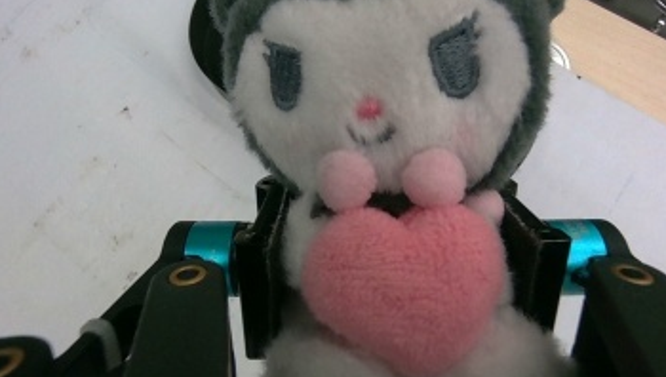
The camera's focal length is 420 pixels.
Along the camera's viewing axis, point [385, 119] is 6.9 cm out.
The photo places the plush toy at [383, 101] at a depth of 6.8 cm.
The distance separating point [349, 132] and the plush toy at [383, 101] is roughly 0.8 cm.
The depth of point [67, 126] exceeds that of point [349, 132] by 29.5 cm.
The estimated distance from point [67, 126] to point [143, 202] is 10.9 cm.
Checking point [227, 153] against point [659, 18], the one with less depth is point [227, 153].
